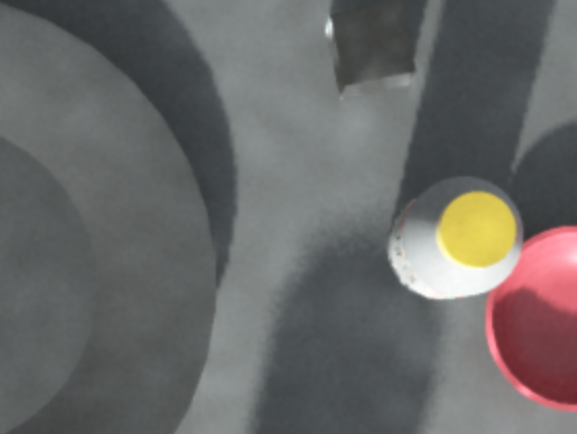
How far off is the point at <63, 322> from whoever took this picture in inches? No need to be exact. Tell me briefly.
24 inches or so.

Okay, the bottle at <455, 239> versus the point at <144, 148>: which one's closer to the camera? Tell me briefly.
I'd say the bottle at <455, 239>.

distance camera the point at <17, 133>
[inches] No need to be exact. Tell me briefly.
Close to 24 inches.

